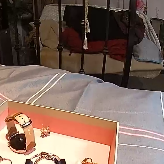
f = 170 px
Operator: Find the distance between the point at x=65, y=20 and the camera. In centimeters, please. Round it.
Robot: I'd say 156 cm.
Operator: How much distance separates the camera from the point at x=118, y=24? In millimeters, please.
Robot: 1492 mm or so.
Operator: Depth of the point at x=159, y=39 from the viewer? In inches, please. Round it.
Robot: The camera is 82 in from the point at x=159, y=39.
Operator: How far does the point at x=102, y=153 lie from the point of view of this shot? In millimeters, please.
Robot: Roughly 252 mm.
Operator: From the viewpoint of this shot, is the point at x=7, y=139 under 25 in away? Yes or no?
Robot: Yes.
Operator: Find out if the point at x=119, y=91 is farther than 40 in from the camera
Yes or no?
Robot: No.
